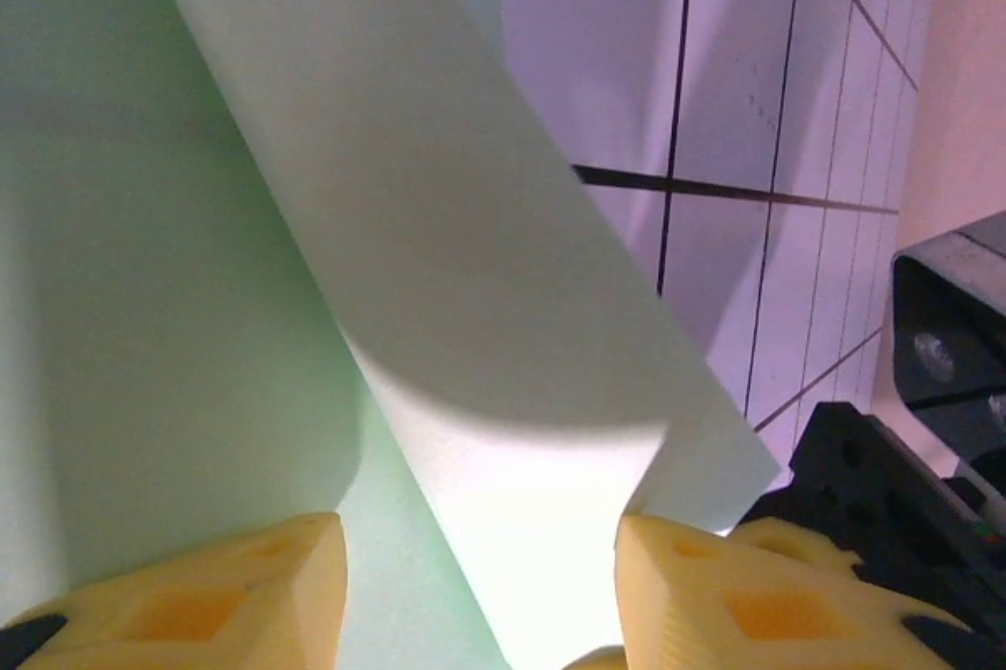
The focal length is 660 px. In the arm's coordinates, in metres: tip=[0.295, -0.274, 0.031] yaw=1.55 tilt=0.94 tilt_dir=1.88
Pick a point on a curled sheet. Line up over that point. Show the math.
Curled sheet: at (532, 373)
Where the gripper would land: (369, 501)
Gap right in the image ≈ 0.008 m
Gap up in the image ≈ 0.024 m
Image right, in the arm's axes = (cos(yaw), sin(yaw)) = (cos(1.55), sin(1.55)) = (0.021, 1.000)
Image up, in the arm's axes = (-sin(yaw), cos(yaw)) = (-1.000, 0.021)
Move = gap right * image right + gap up * image up = 0.008 * (0.021, 1.000) + 0.024 * (-1.000, 0.021) = (-0.024, 0.009) m
New position = tip + move = (0.295, -0.274) + (-0.024, 0.009) = (0.271, -0.265) m
Length of the move = sqrt((-0.024)^2 + 0.009^2) = 0.026 m
Already lined up (within 0.02 m)? 0.026 >= 0.02, so no
